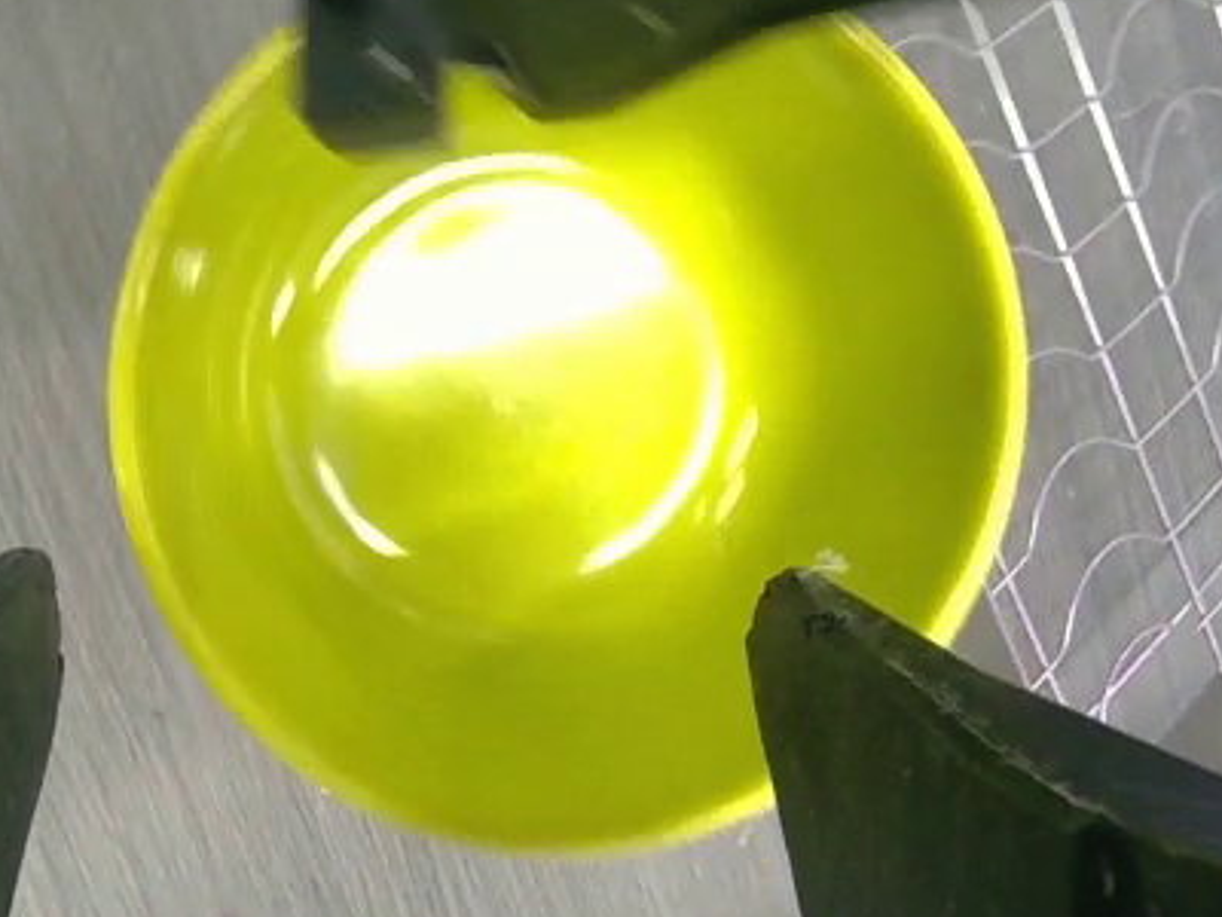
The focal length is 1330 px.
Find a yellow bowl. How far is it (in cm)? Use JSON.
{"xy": [572, 371], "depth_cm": 20.1}
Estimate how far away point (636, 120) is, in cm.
18.6
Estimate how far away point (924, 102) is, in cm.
15.9
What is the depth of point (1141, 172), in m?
0.464
